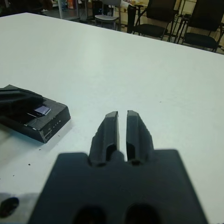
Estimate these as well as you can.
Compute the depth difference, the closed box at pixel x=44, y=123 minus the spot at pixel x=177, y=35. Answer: -199.4 centimetres
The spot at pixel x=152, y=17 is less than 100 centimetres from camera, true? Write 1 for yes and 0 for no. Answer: 0
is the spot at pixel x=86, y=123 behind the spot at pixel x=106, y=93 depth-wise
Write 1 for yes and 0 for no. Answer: 0
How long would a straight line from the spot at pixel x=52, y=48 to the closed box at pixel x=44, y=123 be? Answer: 33.2 centimetres
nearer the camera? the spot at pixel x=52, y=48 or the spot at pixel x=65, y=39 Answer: The spot at pixel x=52, y=48
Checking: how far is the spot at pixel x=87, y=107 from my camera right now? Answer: 24.4 centimetres
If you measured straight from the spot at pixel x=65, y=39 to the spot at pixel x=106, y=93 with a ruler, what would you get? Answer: 34.2 centimetres
